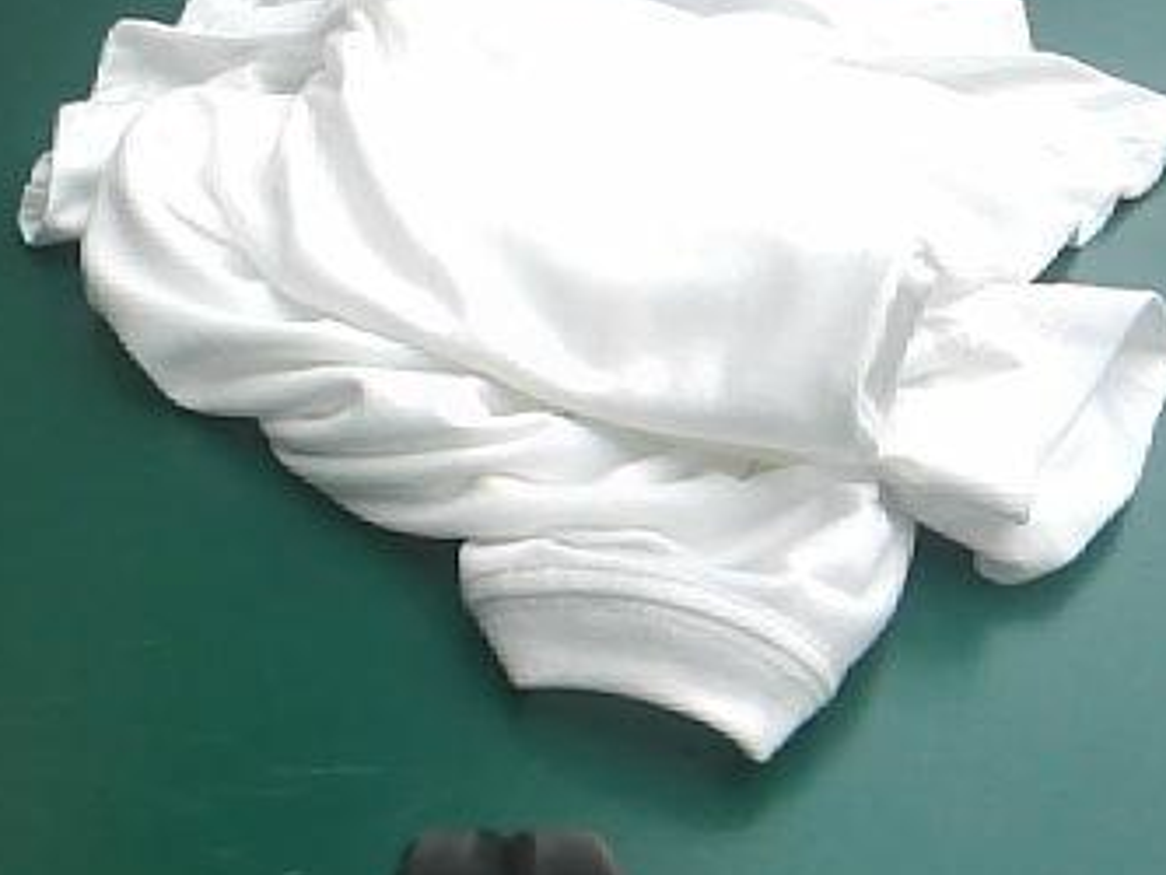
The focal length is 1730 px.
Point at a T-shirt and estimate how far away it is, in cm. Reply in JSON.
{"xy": [586, 309], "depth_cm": 45.1}
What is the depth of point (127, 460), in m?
0.422
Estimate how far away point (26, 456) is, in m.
0.422
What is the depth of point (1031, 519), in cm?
39.3
